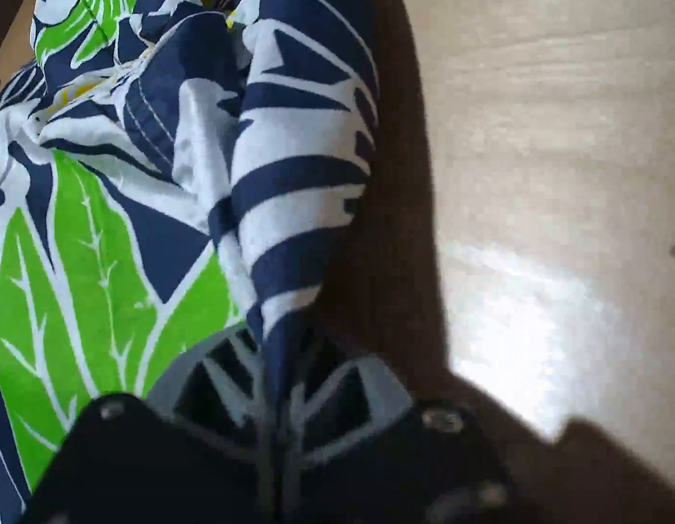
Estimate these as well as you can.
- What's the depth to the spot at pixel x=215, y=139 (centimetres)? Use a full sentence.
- Measured from the camera, the spot at pixel x=215, y=139 is 11.8cm away.
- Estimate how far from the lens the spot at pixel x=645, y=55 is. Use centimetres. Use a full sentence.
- From the lens, the spot at pixel x=645, y=55 is about 9.5cm away.
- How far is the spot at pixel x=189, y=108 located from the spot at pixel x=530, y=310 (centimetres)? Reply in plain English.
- Straight-line distance, the spot at pixel x=189, y=108 to the spot at pixel x=530, y=310: 9.8cm.
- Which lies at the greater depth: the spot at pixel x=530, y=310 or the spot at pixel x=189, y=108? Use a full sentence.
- Of the pair the spot at pixel x=530, y=310 and the spot at pixel x=189, y=108, the one farther out is the spot at pixel x=189, y=108.
